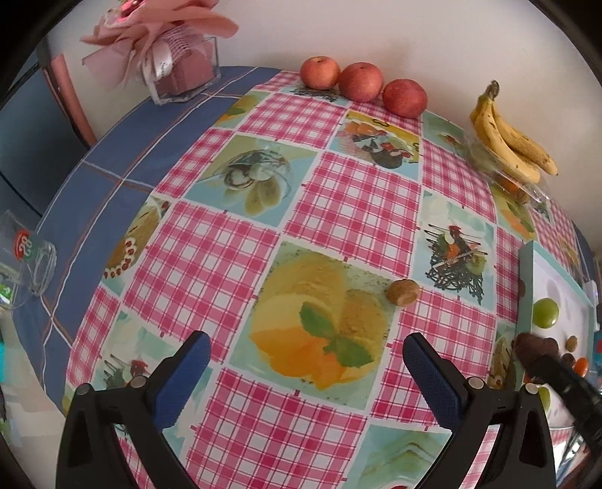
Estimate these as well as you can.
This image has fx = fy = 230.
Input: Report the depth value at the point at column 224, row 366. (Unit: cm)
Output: approximately 16 cm
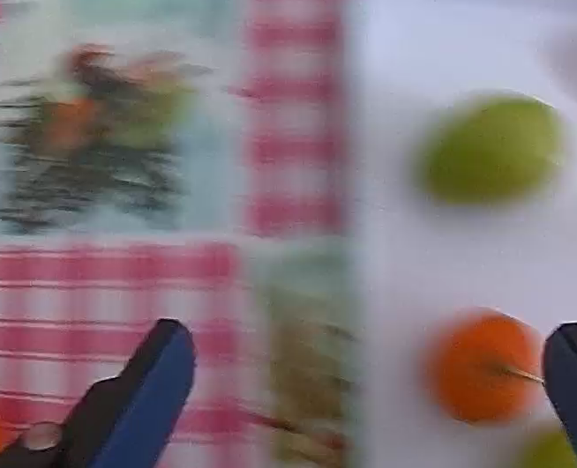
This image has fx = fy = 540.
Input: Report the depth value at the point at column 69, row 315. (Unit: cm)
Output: approximately 18 cm
